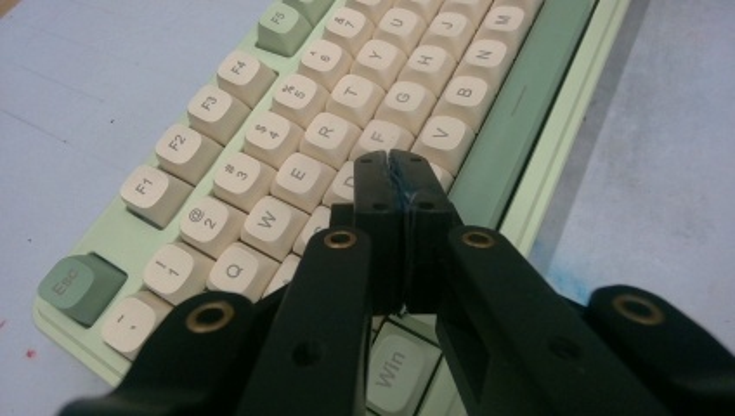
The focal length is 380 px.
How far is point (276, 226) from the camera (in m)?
0.121
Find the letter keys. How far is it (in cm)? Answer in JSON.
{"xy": [305, 177], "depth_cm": 12.7}
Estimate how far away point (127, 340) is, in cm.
11.0
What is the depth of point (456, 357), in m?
0.076
